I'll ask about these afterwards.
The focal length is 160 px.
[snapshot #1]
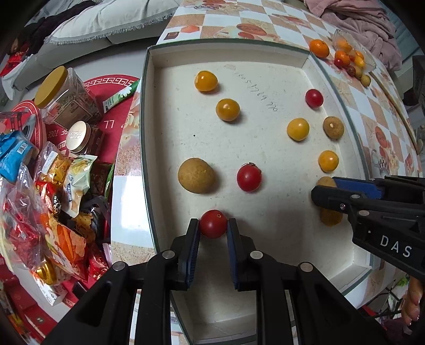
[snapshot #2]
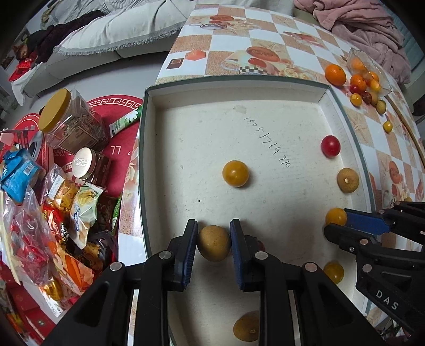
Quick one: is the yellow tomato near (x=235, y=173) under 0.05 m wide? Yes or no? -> yes
